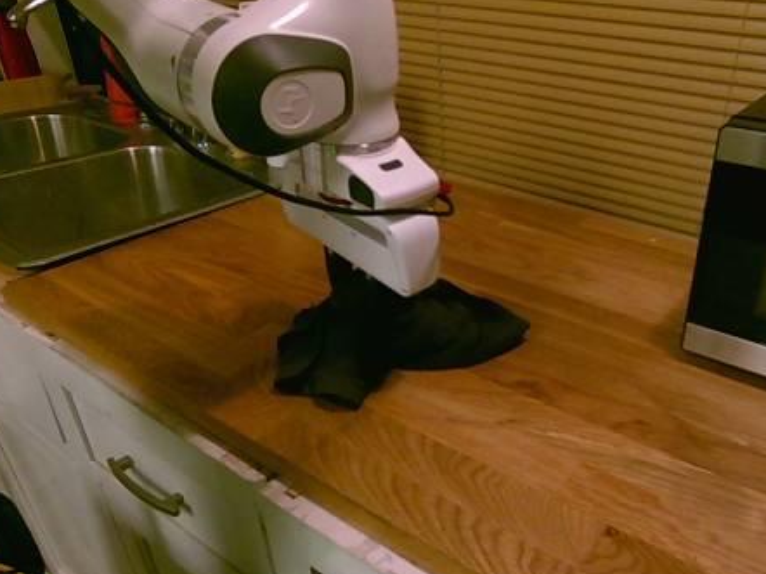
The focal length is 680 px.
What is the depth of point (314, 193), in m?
0.649
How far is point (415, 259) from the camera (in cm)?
57.7
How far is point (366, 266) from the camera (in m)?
0.625
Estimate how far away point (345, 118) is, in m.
0.520
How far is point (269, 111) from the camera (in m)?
0.472
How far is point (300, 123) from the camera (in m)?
0.491
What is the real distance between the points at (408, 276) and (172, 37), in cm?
24.7
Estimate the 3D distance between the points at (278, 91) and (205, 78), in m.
0.048
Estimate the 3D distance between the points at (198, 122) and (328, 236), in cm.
18.1
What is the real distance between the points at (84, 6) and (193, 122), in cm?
10.1
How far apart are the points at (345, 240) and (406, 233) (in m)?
0.094
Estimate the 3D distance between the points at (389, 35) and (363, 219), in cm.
15.3
